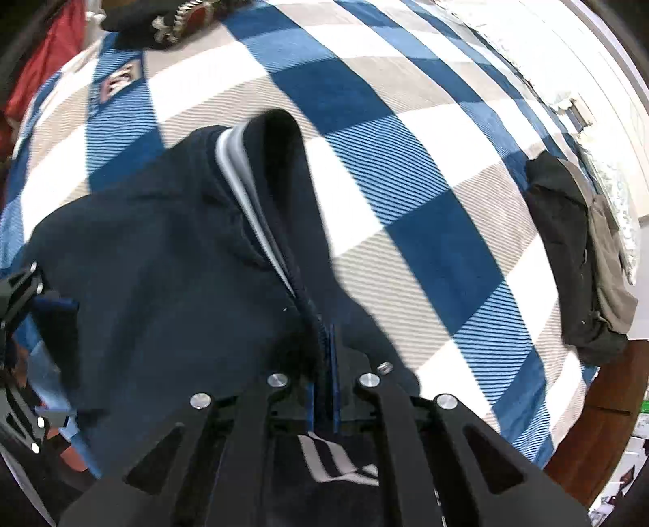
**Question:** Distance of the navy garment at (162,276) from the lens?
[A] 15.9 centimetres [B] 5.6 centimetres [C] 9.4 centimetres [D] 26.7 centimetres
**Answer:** A

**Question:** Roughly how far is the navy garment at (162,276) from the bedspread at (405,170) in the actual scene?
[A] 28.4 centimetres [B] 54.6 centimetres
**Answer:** A

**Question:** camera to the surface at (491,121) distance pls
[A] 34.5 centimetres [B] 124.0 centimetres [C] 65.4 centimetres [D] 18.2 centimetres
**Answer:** A

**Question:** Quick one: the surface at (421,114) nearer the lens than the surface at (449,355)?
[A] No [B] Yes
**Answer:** A

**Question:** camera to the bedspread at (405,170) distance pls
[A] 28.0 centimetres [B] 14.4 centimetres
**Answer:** A

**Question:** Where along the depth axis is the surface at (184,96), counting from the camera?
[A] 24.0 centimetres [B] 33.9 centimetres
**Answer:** A

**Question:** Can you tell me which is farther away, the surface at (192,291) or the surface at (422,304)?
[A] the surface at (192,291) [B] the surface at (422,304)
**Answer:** B

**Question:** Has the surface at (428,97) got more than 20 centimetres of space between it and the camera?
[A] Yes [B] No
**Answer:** A

